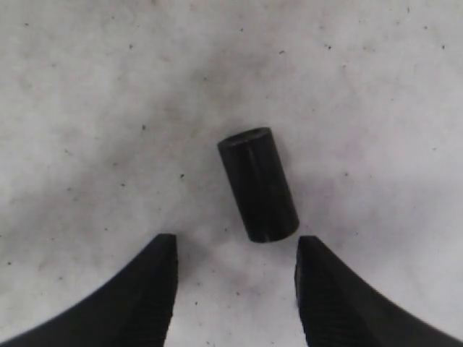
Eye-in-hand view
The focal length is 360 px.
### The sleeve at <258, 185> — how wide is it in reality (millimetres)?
18 millimetres

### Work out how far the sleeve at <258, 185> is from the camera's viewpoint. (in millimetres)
109 millimetres

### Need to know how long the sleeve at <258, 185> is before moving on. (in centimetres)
3.6 centimetres

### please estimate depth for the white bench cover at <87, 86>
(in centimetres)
11.0 centimetres

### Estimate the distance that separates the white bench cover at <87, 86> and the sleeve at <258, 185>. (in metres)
0.061 metres

